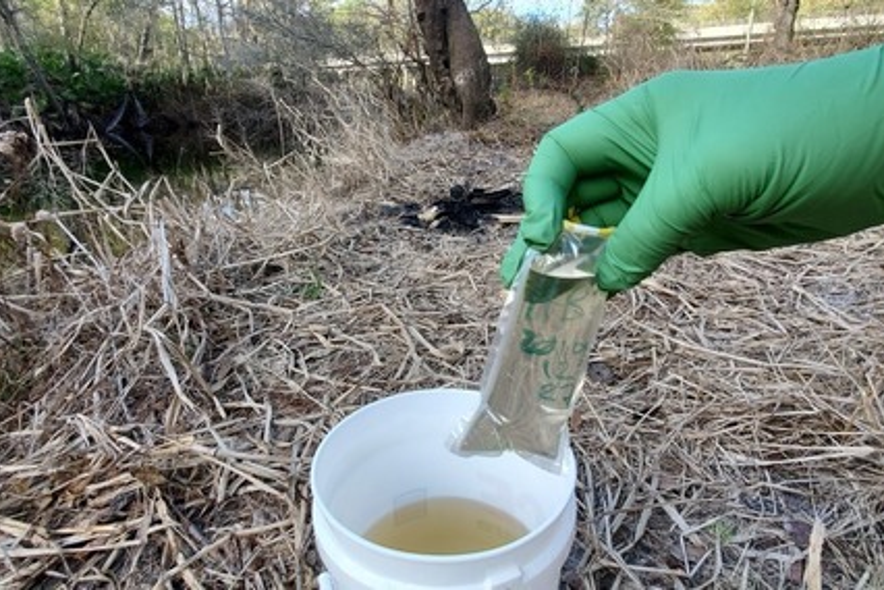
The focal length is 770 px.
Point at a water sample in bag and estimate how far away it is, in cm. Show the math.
Pixel: (540, 352)
Edges: (507, 449), (582, 225)
Apparent size = √((582 - 507)² + (449 - 225)²) = 236 px
Actual size ≈ 11.4 cm
Depth = focal length × actual size / apparent size = 770 × 11.4 / 236 = 37.2 cm
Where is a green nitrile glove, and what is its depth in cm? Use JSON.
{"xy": [764, 152], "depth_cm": 31.0}
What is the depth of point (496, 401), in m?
0.369
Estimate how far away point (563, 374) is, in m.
0.372
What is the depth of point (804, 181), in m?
0.314
